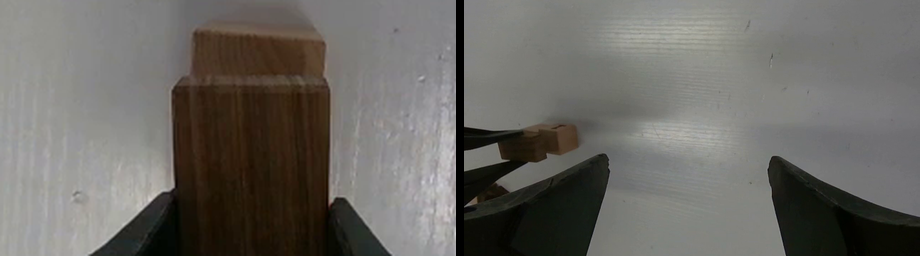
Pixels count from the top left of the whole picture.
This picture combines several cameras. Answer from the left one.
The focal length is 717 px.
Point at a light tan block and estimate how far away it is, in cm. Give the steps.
Pixel: (256, 50)
Opposite edges: (192, 53), (323, 53)
Size in pixels = 323 - 192 = 131 px
Physical size ≈ 3.0 cm
Depth = focal length · physical size / size in pixels = 717 · 3.0 / 131 = 16.4 cm
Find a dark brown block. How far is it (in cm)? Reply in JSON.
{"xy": [252, 194], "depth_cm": 13.8}
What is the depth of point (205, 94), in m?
0.14
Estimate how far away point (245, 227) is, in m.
0.14
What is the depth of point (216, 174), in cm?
13.7
